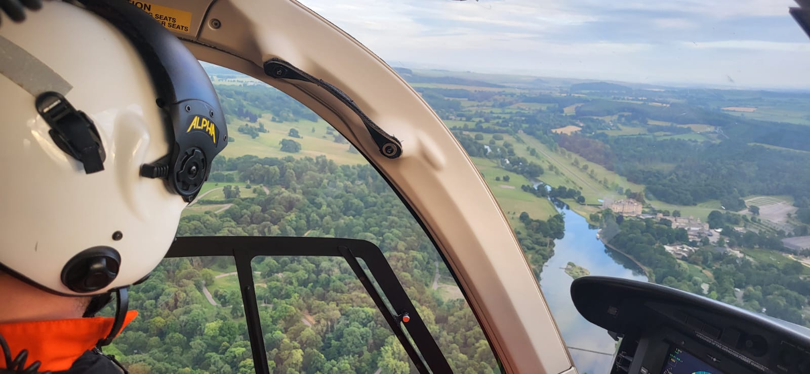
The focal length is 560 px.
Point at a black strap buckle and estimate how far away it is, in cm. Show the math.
Location: (72, 130)
Edges: (42, 93), (103, 169)
Size in the image = sqrt((103 - 42)^2 + (169 - 93)^2) = 97 px
Actual size: about 8.5 cm
Depth = focal length * actual size / size in the image = 560 * 8.5 / 97 = 49.1 cm
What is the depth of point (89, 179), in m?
0.506
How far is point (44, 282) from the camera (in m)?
0.504
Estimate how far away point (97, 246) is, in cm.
52.0
